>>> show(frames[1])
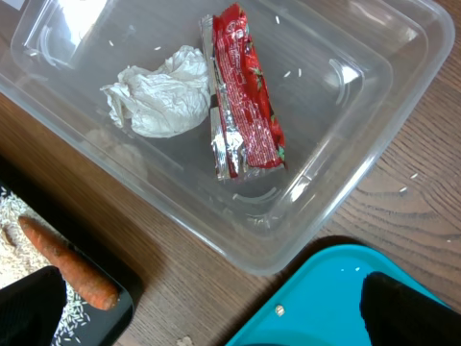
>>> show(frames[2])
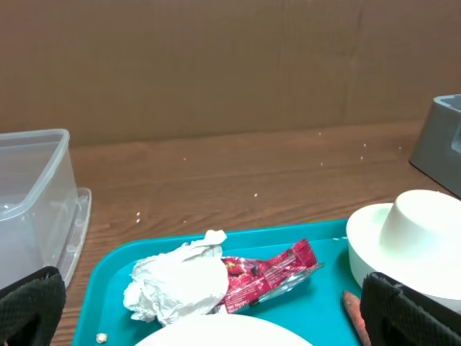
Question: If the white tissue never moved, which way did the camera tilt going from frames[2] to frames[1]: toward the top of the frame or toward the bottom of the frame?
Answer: toward the bottom of the frame

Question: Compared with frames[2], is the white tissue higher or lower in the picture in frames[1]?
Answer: higher

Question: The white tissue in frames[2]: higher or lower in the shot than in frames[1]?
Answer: lower

